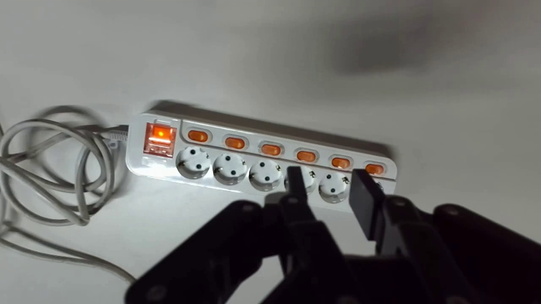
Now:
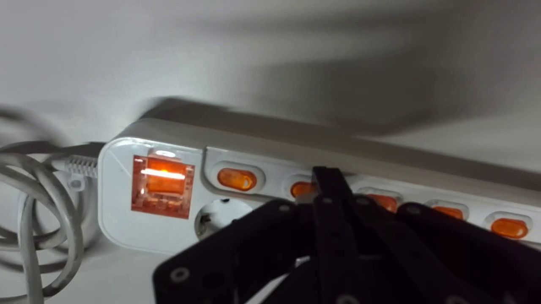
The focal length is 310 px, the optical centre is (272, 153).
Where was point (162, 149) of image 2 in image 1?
[161, 119]
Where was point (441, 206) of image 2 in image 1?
[303, 151]
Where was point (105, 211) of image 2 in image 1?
[129, 154]
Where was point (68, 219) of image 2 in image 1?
[107, 163]
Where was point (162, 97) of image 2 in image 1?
[161, 100]
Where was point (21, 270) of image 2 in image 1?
[69, 208]
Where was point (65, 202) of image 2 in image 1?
[107, 153]
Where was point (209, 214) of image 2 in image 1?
[184, 161]
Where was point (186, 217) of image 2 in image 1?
[171, 157]
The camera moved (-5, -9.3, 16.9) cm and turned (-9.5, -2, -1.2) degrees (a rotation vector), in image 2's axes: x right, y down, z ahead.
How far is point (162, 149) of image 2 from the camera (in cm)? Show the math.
Match in image 1: (161, 119)
Lens distortion: small
With the camera's turn undone = (161, 119) rotated by (9.5, 2, 1.2) degrees = (171, 64)
Parallax in y = 64 - 149 = -85 px
Pixels from centre = 64 - 153 = -89 px
Depth = (focal length * move down - pixels from centre * move ahead) / parallax = (310 * (-9.3) - (-89) * 16.9) / (-85) = (-2883 - (-1504.1)) / (-85) = -1378.9 / (-85) = 16.2 cm
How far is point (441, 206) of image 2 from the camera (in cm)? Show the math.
Match in image 1: (303, 151)
Lens distortion: small
With the camera's turn undone = (303, 151) rotated by (9.5, 2, 1.2) degrees = (315, 100)
Parallax in x = 315 - 441 = -126 px
Pixels from centre = 315 - 272 = 43 px
Depth = (focal length * move right - pixels from centre * move ahead) / parallax = (310 * (-5) - 43 * 16.9) / (-126) = (-1550 - 726.7) / (-126) = -2276.7 / (-126) = 18.1 cm
